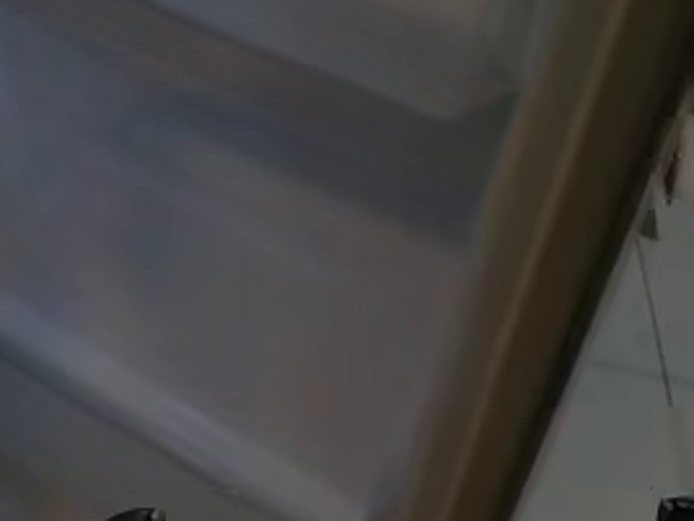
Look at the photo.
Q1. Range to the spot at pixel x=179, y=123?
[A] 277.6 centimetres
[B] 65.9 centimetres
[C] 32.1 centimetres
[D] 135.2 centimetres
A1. B

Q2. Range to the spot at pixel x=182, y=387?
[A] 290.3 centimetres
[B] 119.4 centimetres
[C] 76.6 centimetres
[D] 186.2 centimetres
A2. C

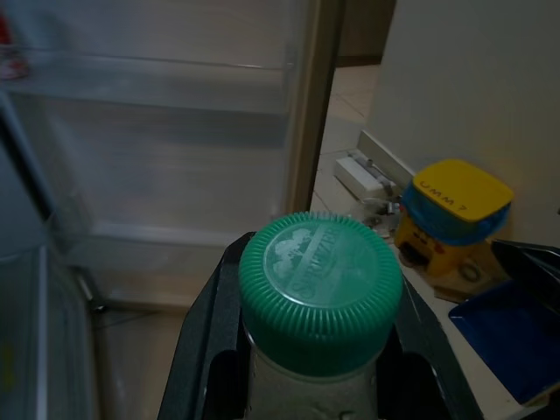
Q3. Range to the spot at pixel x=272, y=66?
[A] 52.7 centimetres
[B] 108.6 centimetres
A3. A

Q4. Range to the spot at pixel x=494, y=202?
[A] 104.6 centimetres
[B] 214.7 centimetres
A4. A

